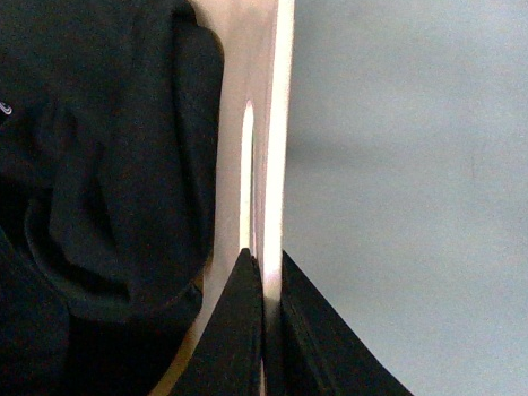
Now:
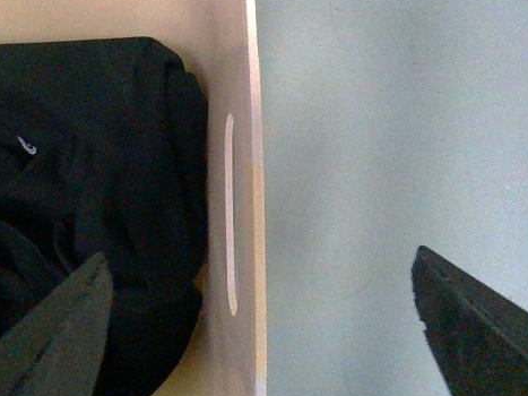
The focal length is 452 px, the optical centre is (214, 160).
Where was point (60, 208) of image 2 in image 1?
[34, 184]
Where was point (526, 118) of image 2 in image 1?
out of view
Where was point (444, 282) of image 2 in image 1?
on the gripper
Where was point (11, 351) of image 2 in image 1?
on the gripper
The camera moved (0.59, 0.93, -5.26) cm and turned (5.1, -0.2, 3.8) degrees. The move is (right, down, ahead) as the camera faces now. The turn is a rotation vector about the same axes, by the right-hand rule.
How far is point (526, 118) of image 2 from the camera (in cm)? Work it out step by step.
Match in image 1: out of view, so can't triangulate
Depth by eye ≈ 40.6 cm
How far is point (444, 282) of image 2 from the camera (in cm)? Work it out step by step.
Match in image 1: it moves with the camera, so can't triangulate
Depth by eye ≈ 9.0 cm
